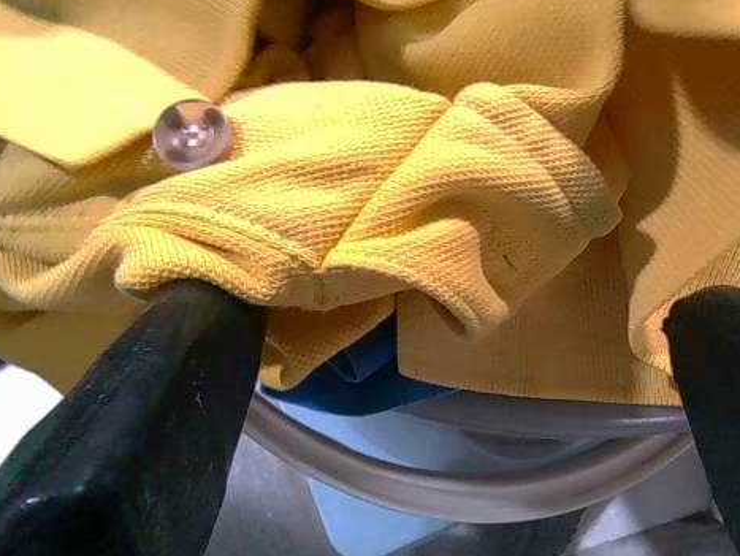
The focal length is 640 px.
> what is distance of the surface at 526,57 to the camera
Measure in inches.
roughly 3.9 in
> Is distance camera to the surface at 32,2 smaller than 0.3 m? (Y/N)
Y
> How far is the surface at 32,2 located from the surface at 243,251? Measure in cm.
roughly 6.7 cm
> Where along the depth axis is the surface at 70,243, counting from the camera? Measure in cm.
roughly 11.3 cm
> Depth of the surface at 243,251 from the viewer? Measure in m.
roughly 0.085 m
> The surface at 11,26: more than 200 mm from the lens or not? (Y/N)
N
